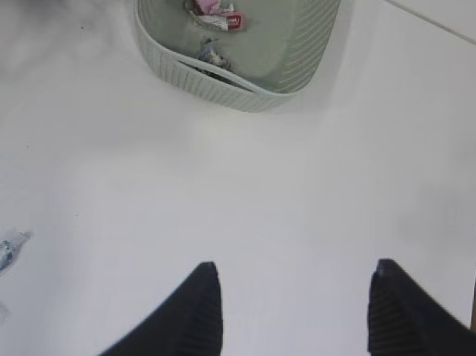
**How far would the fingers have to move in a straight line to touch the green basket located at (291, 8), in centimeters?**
41.3 centimeters

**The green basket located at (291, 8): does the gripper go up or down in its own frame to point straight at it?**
up

